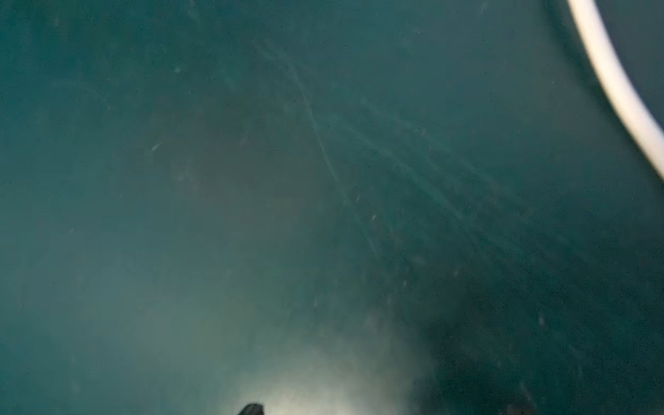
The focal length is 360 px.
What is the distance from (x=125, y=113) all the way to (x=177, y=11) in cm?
6.9

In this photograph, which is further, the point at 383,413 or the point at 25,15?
the point at 25,15

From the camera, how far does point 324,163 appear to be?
0.177m

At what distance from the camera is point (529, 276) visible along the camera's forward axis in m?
0.126

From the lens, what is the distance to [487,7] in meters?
0.159

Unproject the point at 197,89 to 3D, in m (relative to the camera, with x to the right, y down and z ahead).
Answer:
(-0.076, -0.063, 0.227)

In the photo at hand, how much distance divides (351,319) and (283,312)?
34mm

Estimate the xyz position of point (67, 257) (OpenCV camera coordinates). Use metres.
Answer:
(-0.159, 0.030, 0.242)

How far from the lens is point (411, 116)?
0.535ft

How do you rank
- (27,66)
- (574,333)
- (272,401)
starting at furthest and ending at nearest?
(27,66)
(272,401)
(574,333)

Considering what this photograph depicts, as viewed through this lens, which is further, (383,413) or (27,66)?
(27,66)

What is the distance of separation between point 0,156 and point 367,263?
0.298m

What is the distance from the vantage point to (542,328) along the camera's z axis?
120 mm

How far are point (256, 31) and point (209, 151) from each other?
0.069m

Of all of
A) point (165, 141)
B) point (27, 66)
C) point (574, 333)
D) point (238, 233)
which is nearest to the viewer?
point (574, 333)

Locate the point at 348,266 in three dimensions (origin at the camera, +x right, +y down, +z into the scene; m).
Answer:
(0.008, 0.025, 0.159)

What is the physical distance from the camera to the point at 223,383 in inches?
6.82

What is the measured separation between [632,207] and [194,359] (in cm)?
19.9

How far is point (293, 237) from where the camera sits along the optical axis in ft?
0.574

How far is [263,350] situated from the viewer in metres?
0.168

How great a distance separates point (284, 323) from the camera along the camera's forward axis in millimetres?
167

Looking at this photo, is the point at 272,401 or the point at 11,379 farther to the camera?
the point at 11,379

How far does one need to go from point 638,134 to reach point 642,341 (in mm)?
68
